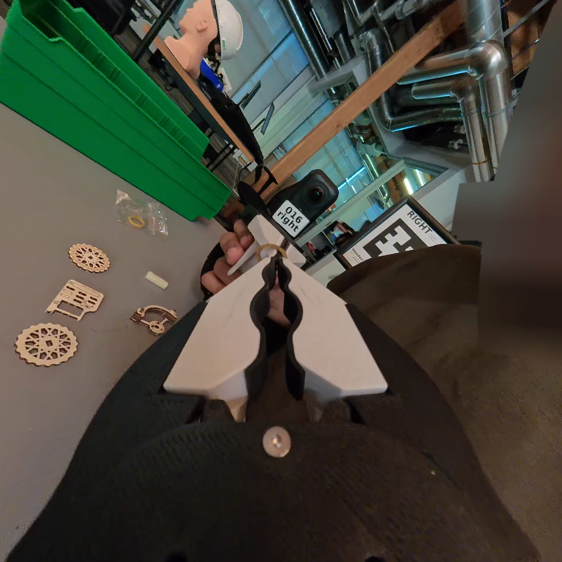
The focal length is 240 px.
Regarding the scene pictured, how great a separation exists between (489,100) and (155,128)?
2678 millimetres

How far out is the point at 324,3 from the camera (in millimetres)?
3618

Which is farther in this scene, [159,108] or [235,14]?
[235,14]

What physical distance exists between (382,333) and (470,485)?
0.136ft

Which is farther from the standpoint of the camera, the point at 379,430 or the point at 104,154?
the point at 104,154

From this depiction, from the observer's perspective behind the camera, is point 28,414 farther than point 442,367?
No

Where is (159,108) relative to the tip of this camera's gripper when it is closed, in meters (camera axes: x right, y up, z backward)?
(-0.235, 0.320, -0.304)

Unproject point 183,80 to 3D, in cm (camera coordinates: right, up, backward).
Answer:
(-51.3, 105.3, -123.6)

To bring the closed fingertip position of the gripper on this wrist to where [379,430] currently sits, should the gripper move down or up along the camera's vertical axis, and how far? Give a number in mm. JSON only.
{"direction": "down", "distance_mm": 49}

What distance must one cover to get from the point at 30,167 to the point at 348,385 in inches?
13.89

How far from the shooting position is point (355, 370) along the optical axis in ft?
0.23

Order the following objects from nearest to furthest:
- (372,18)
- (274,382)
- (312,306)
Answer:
1. (312,306)
2. (274,382)
3. (372,18)

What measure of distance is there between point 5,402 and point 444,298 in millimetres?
373

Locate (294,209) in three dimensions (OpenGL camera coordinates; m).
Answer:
(0.016, 0.088, -0.289)

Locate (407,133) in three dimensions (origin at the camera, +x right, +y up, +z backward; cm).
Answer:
(201.8, 236.9, -377.5)

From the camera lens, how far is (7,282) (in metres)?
0.17

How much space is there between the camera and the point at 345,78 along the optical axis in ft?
11.80

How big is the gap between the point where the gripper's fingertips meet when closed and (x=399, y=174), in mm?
5131

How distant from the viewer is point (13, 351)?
0.15 meters

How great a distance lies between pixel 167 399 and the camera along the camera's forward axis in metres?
0.06

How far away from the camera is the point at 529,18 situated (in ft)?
6.68

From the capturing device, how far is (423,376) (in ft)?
0.22

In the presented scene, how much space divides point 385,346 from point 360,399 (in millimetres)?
22

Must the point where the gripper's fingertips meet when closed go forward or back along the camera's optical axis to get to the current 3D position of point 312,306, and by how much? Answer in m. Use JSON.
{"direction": "back", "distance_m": 0.059}

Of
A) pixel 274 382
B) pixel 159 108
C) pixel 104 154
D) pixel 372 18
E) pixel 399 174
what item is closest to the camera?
pixel 274 382

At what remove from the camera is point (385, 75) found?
2.25 meters

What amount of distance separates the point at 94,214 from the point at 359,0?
474.7cm
